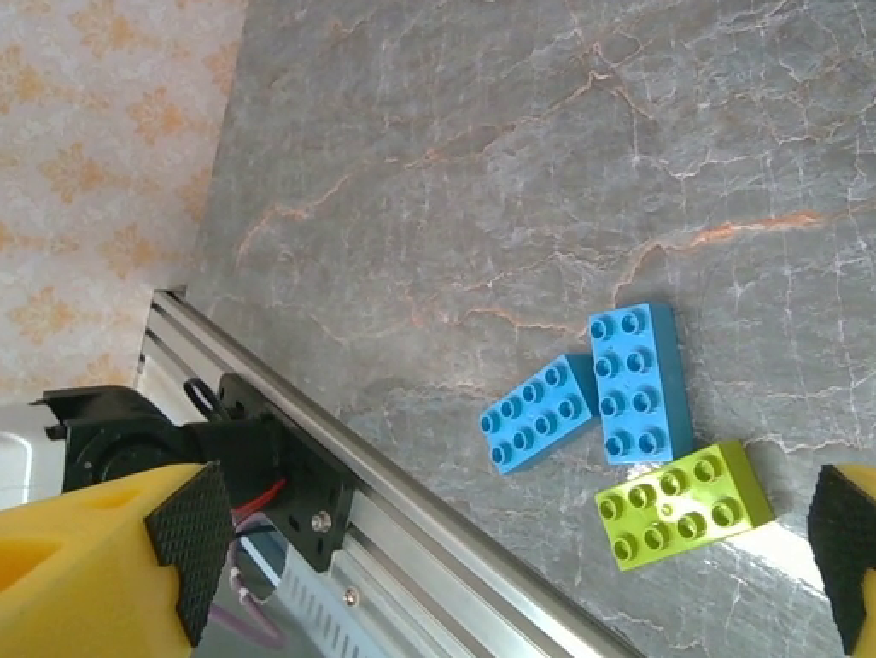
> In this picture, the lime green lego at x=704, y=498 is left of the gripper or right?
Right.
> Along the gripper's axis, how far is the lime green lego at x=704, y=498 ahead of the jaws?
4.5 in.
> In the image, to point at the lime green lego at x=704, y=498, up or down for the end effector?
Down.
